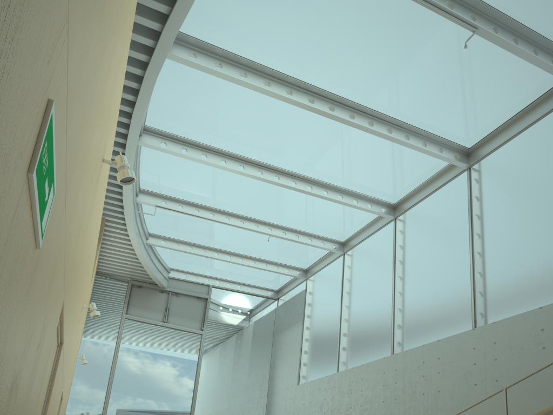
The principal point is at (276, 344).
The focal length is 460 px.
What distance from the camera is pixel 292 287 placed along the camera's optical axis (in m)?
12.0

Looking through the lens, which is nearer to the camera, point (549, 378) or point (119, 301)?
point (549, 378)

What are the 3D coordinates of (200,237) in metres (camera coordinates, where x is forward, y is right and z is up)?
(9.88, -1.63, 2.31)

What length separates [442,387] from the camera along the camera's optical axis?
6.33 meters

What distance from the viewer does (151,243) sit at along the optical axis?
9819mm

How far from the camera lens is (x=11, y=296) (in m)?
0.84

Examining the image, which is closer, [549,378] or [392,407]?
[549,378]

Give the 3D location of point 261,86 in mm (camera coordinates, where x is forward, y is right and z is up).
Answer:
(5428, -182, 3053)

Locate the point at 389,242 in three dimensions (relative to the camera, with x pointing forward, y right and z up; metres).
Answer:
(8.30, 2.05, 1.84)

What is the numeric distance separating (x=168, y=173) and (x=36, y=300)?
7.08 metres

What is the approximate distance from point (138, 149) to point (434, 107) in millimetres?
4215

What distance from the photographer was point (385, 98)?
19.0ft

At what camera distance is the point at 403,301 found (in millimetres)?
7582

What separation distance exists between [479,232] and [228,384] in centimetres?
717

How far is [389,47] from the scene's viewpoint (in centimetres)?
509

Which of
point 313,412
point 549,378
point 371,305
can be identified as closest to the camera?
point 549,378

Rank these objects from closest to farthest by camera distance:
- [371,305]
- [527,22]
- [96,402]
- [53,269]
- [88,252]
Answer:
[53,269] → [88,252] → [527,22] → [371,305] → [96,402]

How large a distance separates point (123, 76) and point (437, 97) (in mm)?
4188

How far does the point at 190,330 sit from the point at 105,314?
2032 mm

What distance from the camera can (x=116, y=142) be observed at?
246 inches

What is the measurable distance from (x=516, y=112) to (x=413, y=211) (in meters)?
2.14

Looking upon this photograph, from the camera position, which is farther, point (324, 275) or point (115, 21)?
point (324, 275)

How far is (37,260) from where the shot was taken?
1.06m
